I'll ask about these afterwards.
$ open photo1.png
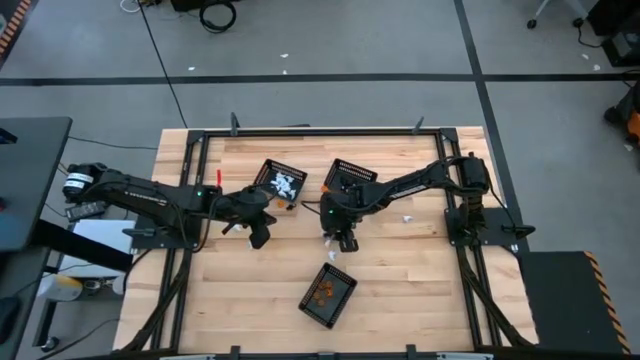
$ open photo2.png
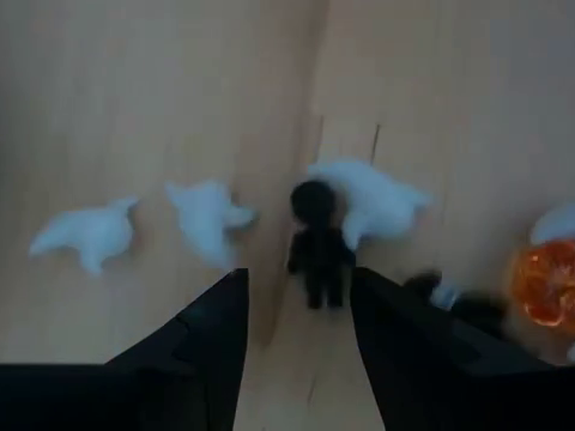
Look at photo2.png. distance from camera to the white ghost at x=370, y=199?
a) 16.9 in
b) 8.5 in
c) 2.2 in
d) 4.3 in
d)
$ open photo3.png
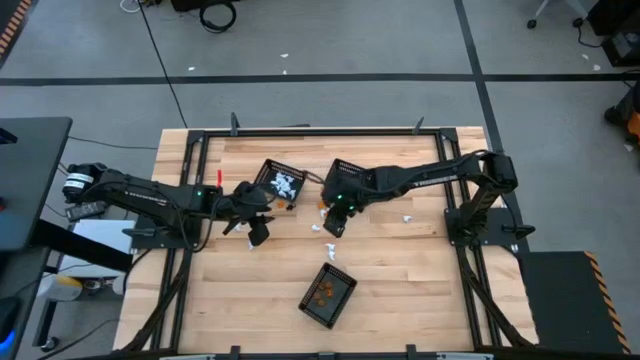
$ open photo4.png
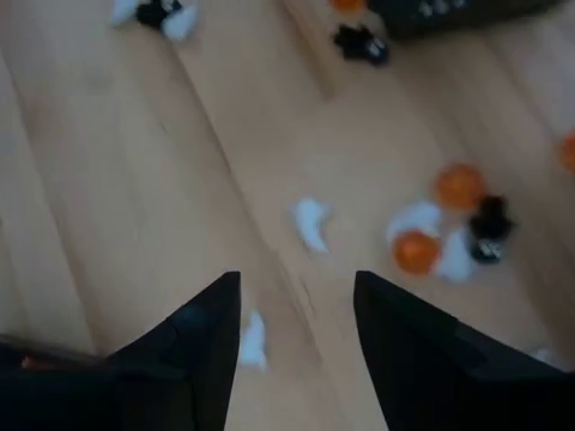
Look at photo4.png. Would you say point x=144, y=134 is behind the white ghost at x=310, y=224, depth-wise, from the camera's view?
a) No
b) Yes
b)
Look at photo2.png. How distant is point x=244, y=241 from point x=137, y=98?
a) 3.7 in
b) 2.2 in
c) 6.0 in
b)
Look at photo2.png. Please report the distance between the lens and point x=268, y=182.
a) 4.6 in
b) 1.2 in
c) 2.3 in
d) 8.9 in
a)
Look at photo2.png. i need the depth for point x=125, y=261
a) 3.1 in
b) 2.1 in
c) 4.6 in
c)
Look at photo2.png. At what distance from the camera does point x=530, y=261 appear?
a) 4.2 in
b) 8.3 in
a)
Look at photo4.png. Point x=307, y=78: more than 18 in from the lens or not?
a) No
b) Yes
a)
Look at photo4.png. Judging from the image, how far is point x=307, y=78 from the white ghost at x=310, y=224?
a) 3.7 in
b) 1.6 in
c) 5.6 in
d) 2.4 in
a)
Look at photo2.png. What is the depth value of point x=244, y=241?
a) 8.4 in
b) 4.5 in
b)
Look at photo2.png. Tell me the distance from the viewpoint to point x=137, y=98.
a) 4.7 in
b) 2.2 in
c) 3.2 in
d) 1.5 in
a)
